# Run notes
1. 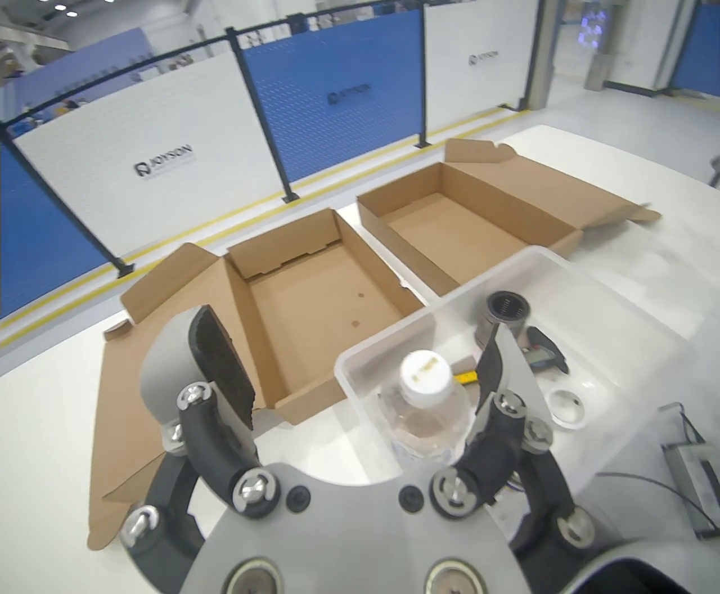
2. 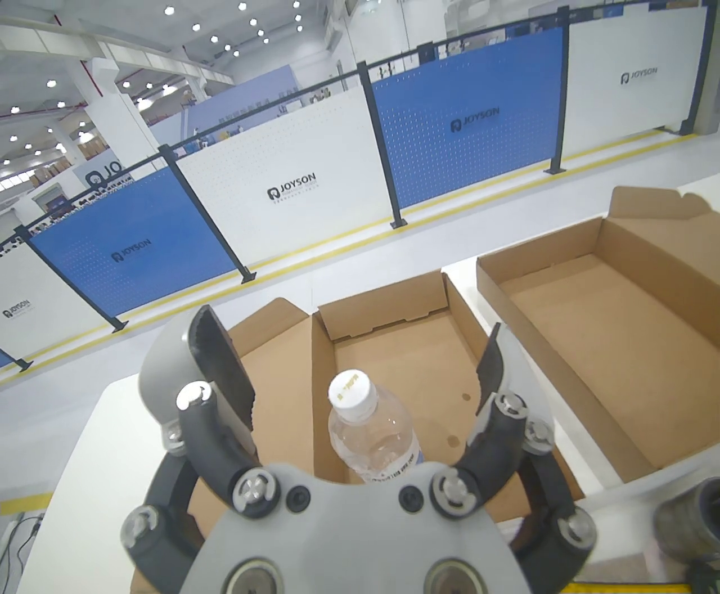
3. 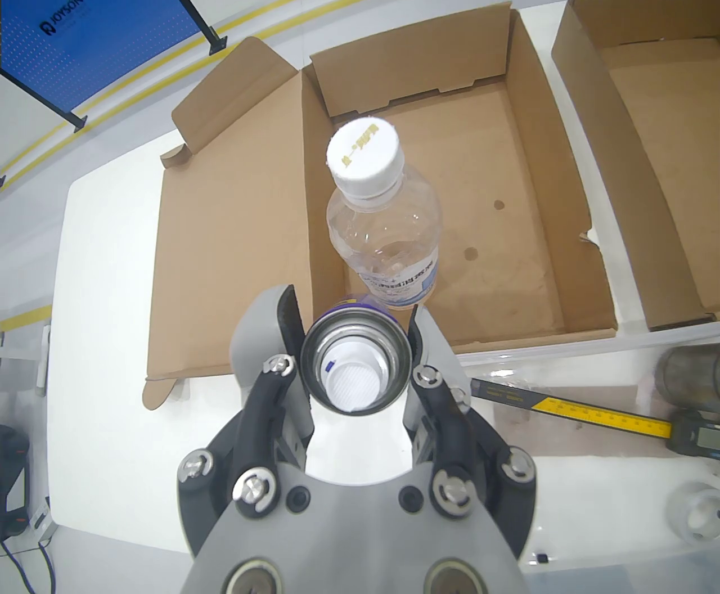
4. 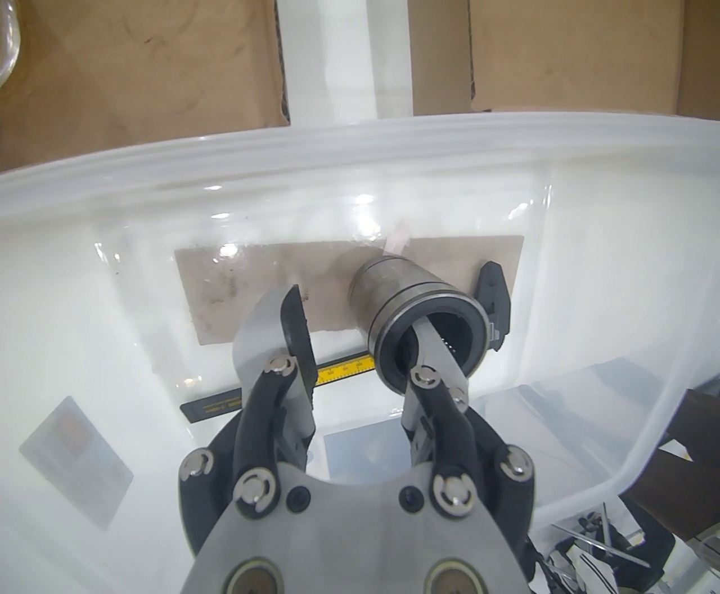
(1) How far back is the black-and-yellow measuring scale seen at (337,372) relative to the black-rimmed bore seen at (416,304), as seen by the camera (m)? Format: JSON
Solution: {"answer_m": 0.07}
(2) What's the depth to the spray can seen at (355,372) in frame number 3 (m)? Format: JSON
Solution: {"answer_m": 0.10}
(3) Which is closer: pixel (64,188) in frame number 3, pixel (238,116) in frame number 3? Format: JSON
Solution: {"answer": "pixel (238,116) in frame number 3"}
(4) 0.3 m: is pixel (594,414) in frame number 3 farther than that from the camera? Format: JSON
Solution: {"answer": false}
